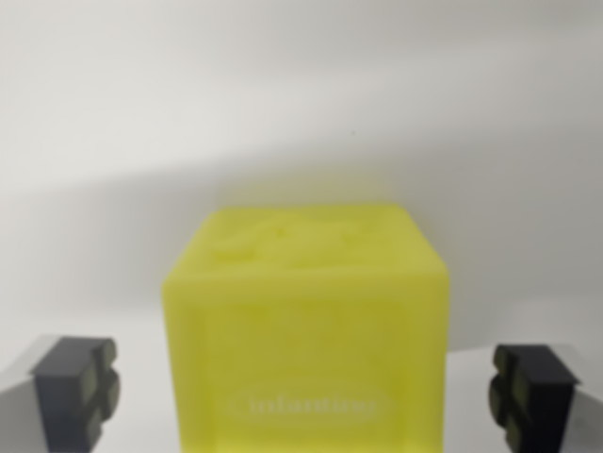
**Question:** Quick one: depth of the point at <105, 193> in inches? A rough figure will do. Answer in JSON.
**Answer:** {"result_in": 5}

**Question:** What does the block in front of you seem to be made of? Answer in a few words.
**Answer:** Soft plastic or rubber

**Question:** Depth reading at the point at <106, 172> in inches? A rough figure will do. Answer in JSON.
**Answer:** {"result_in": 5}

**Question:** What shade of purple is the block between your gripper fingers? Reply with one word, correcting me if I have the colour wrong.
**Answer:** Yellow

**Question:** What's the distance from my viewpoint to the point at <442, 190> in inches? A rough figure will do. Answer in JSON.
**Answer:** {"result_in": 5}

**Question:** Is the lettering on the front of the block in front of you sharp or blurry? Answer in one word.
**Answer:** Blurry

**Question:** When you look at this picture and think about how far things are from the camera, which would you say is nearer, the yellow cube at <305, 330> or the point at <127, 122>? Answer in JSON.
**Answer:** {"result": "yellow cube at <305, 330>"}

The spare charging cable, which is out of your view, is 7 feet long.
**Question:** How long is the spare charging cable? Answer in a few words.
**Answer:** 7 feet

